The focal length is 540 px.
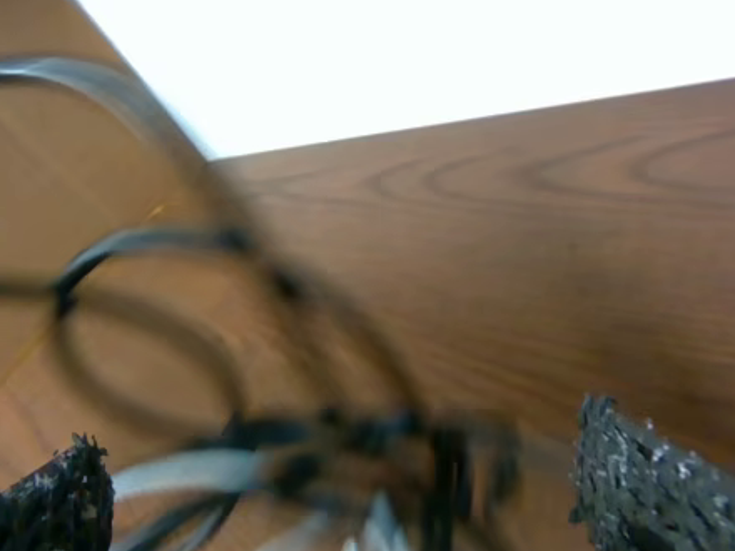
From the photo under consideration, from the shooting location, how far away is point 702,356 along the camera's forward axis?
318 millimetres

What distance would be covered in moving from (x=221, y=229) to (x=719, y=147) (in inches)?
23.12

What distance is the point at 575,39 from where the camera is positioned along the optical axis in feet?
1.641

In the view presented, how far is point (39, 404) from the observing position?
2.235ft

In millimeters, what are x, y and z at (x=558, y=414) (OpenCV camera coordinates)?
(114, 84, 333)

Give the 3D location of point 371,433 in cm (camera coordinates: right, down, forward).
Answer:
(0.2, 11.4, 39.0)

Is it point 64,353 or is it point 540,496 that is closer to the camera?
point 540,496

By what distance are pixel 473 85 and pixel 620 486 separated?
56.6 cm

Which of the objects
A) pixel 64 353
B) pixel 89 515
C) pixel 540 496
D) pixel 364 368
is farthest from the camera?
pixel 64 353

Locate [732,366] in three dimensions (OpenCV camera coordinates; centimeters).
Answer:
(19.6, 4.9, 30.7)

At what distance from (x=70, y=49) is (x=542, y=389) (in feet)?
2.955

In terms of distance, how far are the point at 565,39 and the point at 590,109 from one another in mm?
70

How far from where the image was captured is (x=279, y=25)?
2.204 feet

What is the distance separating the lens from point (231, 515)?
1.310ft

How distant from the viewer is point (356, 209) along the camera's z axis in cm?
61.6

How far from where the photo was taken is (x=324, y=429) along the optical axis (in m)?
0.414

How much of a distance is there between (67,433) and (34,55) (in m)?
0.605

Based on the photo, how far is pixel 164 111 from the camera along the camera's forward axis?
967 mm

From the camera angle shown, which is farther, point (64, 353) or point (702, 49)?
point (64, 353)

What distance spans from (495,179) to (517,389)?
0.237 meters

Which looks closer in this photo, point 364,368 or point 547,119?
point 364,368

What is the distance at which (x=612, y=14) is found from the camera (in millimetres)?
468

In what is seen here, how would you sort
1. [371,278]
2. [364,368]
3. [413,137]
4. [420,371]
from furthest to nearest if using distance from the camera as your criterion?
[413,137] > [371,278] > [364,368] > [420,371]
